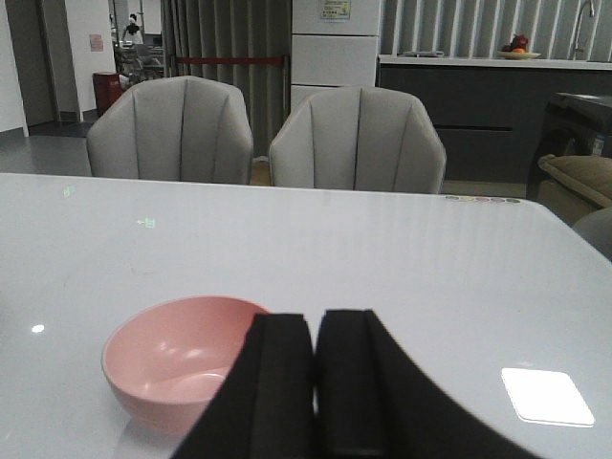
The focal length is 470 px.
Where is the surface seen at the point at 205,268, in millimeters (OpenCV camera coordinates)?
(-124, 63, 595)

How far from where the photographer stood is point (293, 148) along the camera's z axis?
4.139 feet

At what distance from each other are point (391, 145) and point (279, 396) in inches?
48.47

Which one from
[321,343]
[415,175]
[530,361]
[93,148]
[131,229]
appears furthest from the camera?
[93,148]

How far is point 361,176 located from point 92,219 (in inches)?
29.97

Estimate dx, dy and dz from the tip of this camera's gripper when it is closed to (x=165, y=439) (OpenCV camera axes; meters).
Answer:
(-0.101, 0.125, 0.222)

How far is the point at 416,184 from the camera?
1.21 meters

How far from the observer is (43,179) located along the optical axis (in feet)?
3.10

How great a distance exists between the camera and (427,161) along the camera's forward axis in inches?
46.67

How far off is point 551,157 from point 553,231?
35.09 inches

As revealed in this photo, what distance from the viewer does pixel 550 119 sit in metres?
1.95

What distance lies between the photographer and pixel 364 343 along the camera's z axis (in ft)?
0.31

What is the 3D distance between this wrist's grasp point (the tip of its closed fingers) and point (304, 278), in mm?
460

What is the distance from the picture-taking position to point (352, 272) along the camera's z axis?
0.59m

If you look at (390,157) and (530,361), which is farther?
(390,157)

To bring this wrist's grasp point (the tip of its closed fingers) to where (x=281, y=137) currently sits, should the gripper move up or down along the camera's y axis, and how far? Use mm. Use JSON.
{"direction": "up", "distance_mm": 248}

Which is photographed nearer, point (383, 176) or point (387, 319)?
point (387, 319)

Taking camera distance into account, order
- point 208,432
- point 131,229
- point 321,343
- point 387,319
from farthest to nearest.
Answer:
1. point 131,229
2. point 387,319
3. point 321,343
4. point 208,432

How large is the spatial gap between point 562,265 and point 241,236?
0.44m

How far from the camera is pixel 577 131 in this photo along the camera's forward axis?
1.70 metres

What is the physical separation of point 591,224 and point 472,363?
442mm

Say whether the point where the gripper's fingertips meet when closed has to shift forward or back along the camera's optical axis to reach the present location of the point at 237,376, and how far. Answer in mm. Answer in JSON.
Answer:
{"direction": "back", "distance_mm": 30}

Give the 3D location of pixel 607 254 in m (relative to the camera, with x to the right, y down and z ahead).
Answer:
(0.429, 0.051, 0.669)

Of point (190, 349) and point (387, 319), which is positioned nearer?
point (190, 349)

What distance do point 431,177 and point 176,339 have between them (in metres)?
0.92

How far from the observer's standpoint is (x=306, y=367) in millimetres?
88

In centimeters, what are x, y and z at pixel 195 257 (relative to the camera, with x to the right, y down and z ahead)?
(-14.3, 5.2, 62.5)
